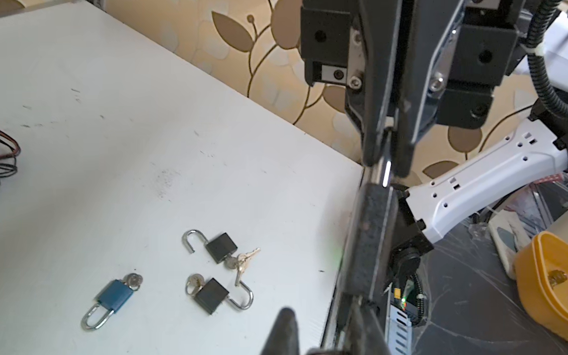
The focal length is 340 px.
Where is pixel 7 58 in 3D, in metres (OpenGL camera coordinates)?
(-0.434, 0.181, -0.577)

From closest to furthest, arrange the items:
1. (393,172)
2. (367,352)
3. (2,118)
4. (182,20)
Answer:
(367,352)
(393,172)
(2,118)
(182,20)

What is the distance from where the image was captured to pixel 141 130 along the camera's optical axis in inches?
22.82

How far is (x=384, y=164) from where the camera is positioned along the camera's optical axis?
9.9 centimetres

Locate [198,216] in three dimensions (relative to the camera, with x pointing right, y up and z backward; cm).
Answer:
(-11.9, -5.0, -51.6)

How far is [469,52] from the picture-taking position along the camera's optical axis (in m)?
0.142

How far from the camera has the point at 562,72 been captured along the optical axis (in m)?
0.265

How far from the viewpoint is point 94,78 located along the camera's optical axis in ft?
2.025

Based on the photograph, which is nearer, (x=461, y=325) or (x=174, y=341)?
(x=174, y=341)

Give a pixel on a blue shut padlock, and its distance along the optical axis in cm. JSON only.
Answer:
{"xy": [114, 298], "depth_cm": 40.7}

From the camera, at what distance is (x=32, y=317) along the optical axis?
0.383m

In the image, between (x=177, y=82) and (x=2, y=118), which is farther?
(x=177, y=82)

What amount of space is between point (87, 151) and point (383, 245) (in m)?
0.529

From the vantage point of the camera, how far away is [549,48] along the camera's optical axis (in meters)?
0.243

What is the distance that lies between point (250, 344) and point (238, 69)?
56.4cm

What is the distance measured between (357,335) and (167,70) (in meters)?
0.711

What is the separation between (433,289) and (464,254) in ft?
0.472

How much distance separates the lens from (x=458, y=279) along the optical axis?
0.616 m
